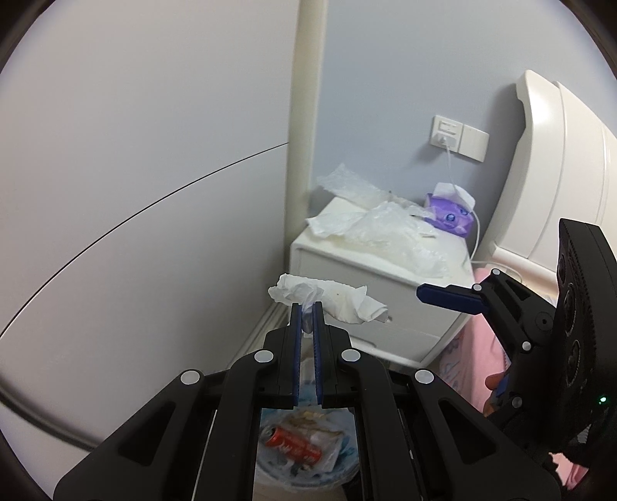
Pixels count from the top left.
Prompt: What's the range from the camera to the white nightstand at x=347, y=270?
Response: 45.4 cm.

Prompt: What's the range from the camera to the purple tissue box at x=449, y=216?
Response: 53.0 cm.

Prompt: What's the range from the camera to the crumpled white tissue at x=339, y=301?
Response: 14.5 cm.

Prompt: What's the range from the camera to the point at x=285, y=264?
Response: 89.3 cm.

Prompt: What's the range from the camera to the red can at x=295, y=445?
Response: 38.7 cm.

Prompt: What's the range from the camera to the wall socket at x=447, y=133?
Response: 50.6 cm.

